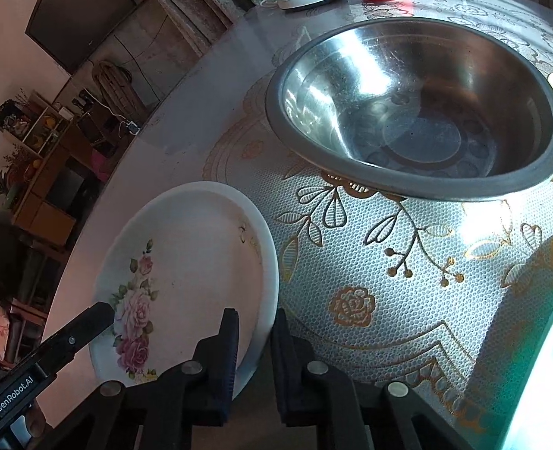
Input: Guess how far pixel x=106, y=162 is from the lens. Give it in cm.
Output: 185.5 centimetres.
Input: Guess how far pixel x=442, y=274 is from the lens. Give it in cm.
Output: 10.8 centimetres.
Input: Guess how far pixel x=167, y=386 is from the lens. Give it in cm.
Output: 6.1 centimetres.
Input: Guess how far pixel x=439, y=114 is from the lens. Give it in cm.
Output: 15.0 centimetres.
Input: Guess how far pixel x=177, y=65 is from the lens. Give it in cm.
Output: 117.2 centimetres.
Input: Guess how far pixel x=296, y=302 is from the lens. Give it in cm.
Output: 13.3 centimetres.
